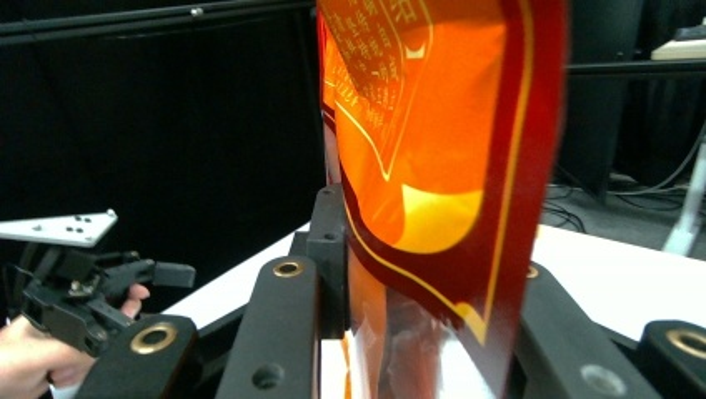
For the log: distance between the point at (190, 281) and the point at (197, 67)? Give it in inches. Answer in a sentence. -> The segment joining the point at (190, 281) and the point at (197, 67) has a length of 34.8 inches.
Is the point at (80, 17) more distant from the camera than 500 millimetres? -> Yes.
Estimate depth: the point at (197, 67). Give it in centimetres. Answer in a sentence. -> The range from the camera to the point at (197, 67) is 108.0 centimetres.
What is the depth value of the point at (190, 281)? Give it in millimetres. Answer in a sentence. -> The distance between the lens and the point at (190, 281) is 401 millimetres.
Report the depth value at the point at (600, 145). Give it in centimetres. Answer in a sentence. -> The point at (600, 145) sits 143.9 centimetres from the camera.
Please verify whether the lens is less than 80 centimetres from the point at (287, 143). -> No.
